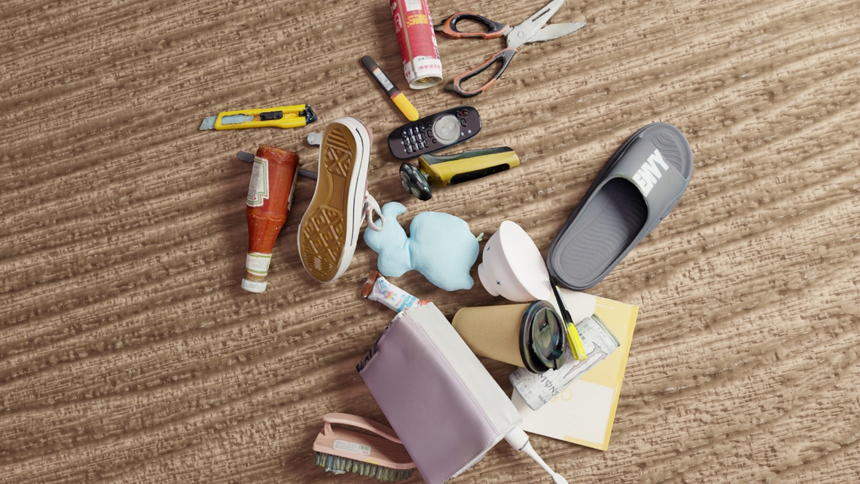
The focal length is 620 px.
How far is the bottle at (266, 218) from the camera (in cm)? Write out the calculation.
Edges: (280, 148), (253, 293)
Actual span across the line of sight ≈ 20.8 cm
Span in pixels = √((280 − 253)² + (293 − 148)²) = 147 px
Distance from the camera = focal length × actual span ÷ span in pixels = 620 × 20.8 ÷ 147 = 87.7 cm
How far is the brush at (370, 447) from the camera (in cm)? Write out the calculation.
Edges: (312, 449), (415, 464)
Actual span across the line of sight ≈ 14.2 cm
Span in pixels = √((415 − 312)² + (464 − 449)²) = 104 px
Distance from the camera = focal length × actual span ÷ span in pixels = 620 × 14.2 ÷ 104 = 84.7 cm
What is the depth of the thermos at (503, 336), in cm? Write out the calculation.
Edges: (456, 331), (563, 321)
Actual span across the line of sight ≈ 14.0 cm
Span in pixels = √((563 − 456)² + (331 − 321)²) = 107 px
Distance from the camera = focal length × actual span ÷ span in pixels = 620 × 14.0 ÷ 107 = 81.1 cm
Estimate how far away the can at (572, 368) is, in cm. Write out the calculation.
Edges: (519, 395), (608, 328)
Actual span across the line of sight ≈ 15.0 cm
Span in pixels = √((608 − 519)² + (395 − 328)²) = 111 px
Distance from the camera = focal length × actual span ÷ span in pixels = 620 × 15.0 ÷ 111 = 83.8 cm
